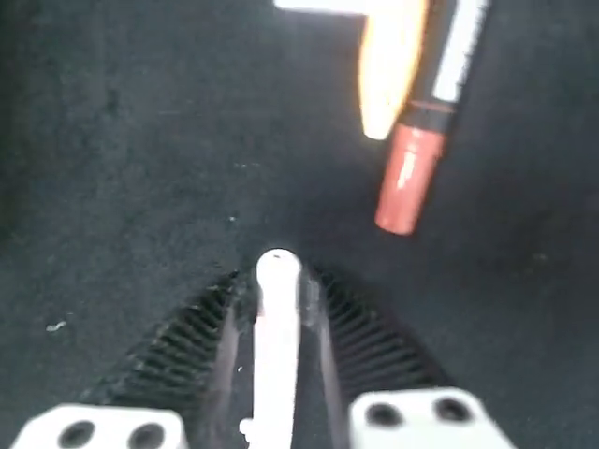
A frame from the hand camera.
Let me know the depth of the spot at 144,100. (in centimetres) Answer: ~10.3 centimetres
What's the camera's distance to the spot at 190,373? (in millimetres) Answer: ~89 millimetres
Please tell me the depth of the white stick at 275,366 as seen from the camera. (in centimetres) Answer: ~13.0 centimetres
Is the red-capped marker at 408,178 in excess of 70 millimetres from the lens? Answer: Yes
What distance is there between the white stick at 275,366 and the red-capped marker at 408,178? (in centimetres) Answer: ~7.0 centimetres
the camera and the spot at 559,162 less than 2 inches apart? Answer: No
